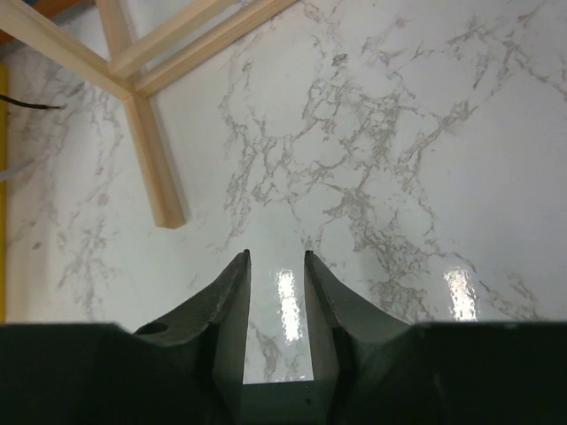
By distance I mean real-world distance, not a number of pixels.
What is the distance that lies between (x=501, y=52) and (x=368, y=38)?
9.1 centimetres

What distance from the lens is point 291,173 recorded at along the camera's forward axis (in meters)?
0.265

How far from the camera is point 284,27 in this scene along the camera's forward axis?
0.951 feet

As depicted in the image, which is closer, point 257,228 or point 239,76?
point 257,228

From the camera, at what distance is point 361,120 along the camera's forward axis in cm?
25.3

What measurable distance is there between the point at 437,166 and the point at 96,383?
0.237 meters

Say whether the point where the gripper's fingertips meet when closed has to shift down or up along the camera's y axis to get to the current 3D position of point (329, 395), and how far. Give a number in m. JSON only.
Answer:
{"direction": "down", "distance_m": 0.017}

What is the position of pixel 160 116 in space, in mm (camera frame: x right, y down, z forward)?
(-113, -90, 321)

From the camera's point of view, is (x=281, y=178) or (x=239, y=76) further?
(x=239, y=76)

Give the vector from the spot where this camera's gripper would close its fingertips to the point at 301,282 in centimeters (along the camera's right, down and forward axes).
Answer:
(1.6, 2.9, 10.0)

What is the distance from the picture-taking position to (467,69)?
0.233 m

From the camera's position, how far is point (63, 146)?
36.1cm

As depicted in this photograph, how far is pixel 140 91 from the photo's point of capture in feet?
1.041

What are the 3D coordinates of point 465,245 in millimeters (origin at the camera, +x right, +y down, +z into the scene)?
(115, 20, 216)

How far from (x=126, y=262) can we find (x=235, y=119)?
0.520 ft

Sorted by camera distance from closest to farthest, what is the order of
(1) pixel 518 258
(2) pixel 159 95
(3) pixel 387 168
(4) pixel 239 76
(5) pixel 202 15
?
(1) pixel 518 258, (3) pixel 387 168, (5) pixel 202 15, (4) pixel 239 76, (2) pixel 159 95

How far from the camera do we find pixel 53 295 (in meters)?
0.329

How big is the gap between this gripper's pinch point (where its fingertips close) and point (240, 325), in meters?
0.047

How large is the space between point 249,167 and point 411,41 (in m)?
0.152

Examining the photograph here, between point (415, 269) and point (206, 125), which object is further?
point (206, 125)

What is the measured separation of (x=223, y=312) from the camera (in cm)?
8.5

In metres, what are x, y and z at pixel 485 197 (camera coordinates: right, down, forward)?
(0.129, -0.010, 0.217)

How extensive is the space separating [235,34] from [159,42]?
0.065m

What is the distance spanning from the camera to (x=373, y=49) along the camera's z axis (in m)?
0.259

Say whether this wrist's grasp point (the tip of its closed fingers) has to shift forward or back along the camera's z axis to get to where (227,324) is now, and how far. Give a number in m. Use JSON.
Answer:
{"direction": "back", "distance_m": 0.067}

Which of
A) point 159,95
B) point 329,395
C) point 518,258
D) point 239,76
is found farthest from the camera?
point 159,95

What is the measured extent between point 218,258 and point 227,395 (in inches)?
7.83
